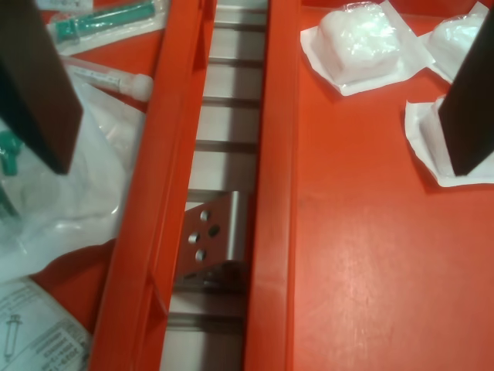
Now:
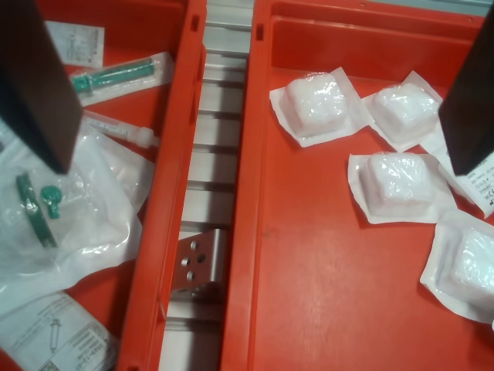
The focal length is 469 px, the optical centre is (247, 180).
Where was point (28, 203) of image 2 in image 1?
out of view
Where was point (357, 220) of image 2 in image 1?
[422, 184]
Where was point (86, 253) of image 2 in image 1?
[60, 227]
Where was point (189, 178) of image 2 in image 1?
[199, 137]
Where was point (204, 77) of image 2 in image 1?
[217, 20]
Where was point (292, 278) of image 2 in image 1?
[339, 260]
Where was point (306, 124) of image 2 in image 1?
[348, 66]
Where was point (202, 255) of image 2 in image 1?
[216, 226]
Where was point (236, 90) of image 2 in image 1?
[257, 34]
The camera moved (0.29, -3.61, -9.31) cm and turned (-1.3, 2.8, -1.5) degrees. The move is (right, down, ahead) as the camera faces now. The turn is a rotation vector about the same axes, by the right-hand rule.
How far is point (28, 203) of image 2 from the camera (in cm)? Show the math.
In image 1: out of view, so can't triangulate
Depth by eye ≈ 31.2 cm
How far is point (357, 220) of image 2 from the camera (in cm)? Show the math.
In image 1: (422, 184)
Lens distortion: small
With the camera's turn undone = (422, 184) rotated by (1.3, -2.8, 1.5) degrees = (396, 178)
Disparity in y = 178 - 220 = -42 px
Pixels from centre = 178 - 180 = -2 px
Depth = (focal length × move down - pixels from centre × move ahead) / disparity = (469 × (-3.61) - (-2) × (-9.31)) / (-42) = (-1693.09 - 18.62) / (-42) = -1711.71 / (-42) = 40.8 cm
